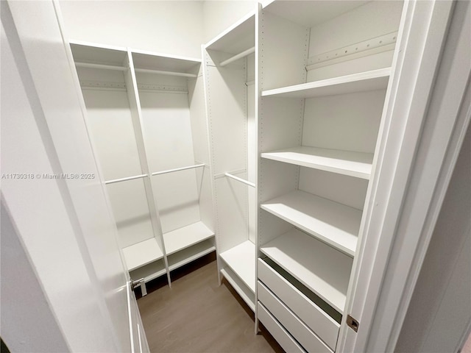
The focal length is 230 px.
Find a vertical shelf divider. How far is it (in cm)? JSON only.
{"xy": [143, 154], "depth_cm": 193.4}
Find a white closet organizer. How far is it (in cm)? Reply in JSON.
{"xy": [234, 150], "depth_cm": 202.4}
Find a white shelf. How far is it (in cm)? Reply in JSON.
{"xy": [335, 85], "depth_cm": 103.4}
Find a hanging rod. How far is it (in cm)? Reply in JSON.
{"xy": [165, 73], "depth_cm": 186.1}
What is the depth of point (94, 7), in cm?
170.9
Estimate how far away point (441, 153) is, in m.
0.718
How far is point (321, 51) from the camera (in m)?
1.338
